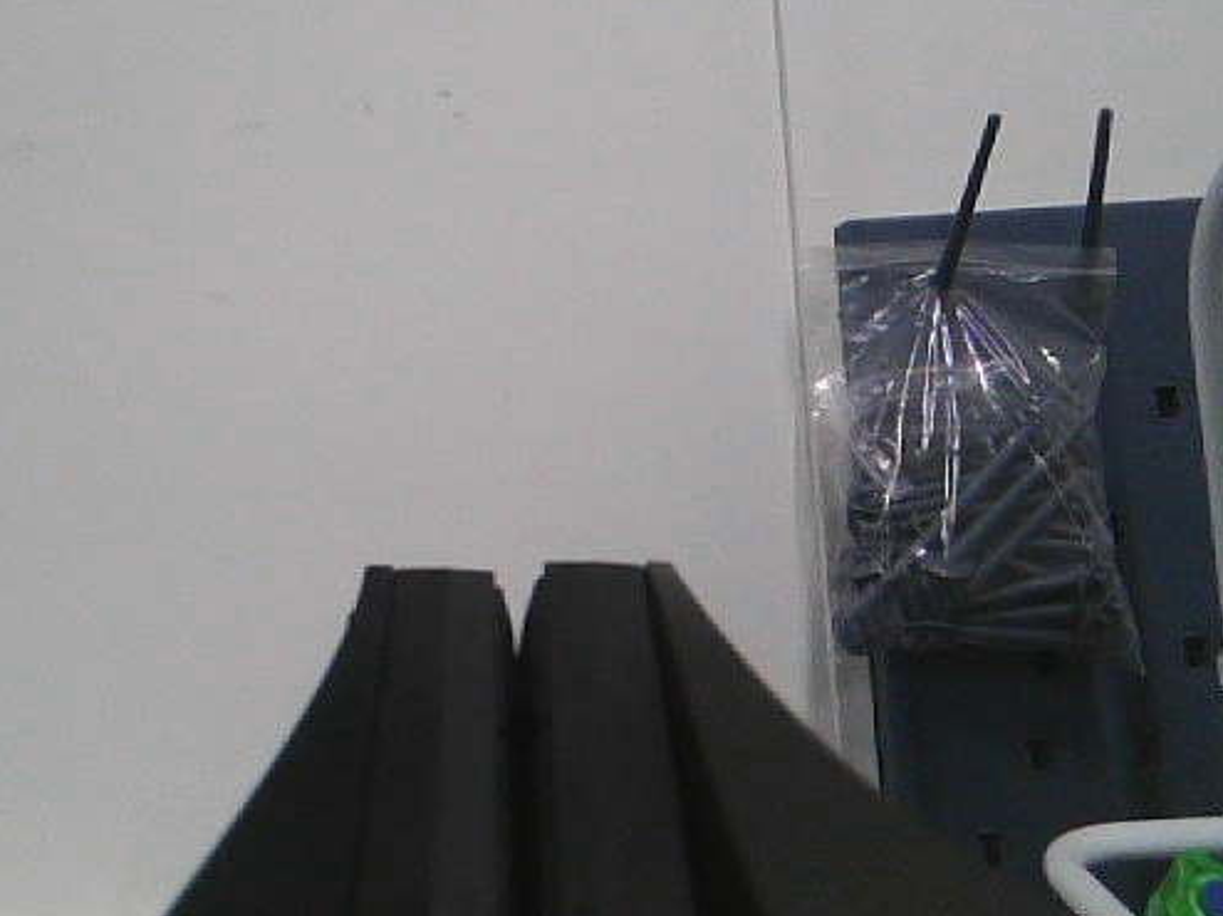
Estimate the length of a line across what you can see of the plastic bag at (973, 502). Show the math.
Actual span: about 23.4 cm
Endpoints: (958, 272), (983, 647)
Span in pixels = sqrt((983 - 958)^2 + (647 - 272)^2) = 376 px
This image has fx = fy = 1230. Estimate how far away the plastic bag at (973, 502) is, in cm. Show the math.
Distance from the camera = focal length * actual span / span in pixels = 1230 * 23.4 / 376 = 76.5 cm
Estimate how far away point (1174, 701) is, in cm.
77.6
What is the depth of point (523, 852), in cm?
7.8
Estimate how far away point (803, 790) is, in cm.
7.9
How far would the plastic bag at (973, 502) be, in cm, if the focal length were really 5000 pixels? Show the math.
Distance from the camera = focal length * actual span / span in pixels = 5000 * 23.4 / 376 = 311.2 cm
